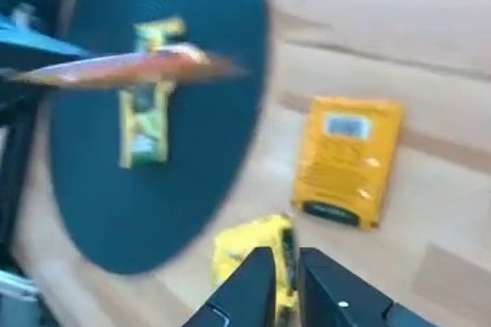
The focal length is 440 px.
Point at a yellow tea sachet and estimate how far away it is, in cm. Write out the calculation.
Location: (354, 124)
Opposite edges: (332, 219), (358, 100)
Apparent size = √((358 − 332)² + (219 − 100)²) = 122 px
True size ≈ 7.4 cm
Distance = focal length × true size / apparent size = 440 × 7.4 / 122 = 26.7 cm
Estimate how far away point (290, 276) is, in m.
0.29
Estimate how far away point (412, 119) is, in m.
0.25
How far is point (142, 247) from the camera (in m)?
0.41
